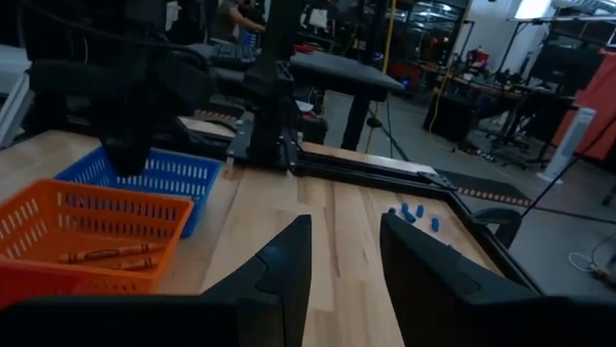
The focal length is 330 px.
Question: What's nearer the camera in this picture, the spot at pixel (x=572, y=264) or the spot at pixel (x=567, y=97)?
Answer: Of the spot at pixel (x=572, y=264) and the spot at pixel (x=567, y=97), the lower depth value goes to the spot at pixel (x=572, y=264).

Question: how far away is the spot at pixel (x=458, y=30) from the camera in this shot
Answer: The camera is separated from the spot at pixel (x=458, y=30) by 4.54 m.

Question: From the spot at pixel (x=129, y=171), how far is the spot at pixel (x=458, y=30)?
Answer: A straight line from the spot at pixel (x=129, y=171) to the spot at pixel (x=458, y=30) would be 5.21 m long.

